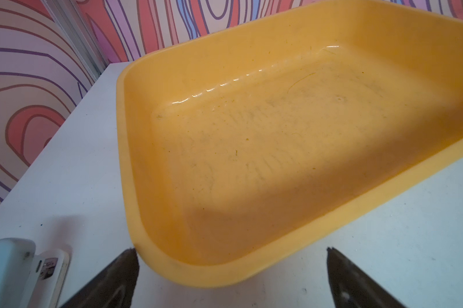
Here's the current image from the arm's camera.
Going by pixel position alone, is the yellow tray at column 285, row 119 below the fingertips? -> no
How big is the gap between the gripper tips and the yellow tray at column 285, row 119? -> 6.9 inches
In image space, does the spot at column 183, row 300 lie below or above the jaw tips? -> below
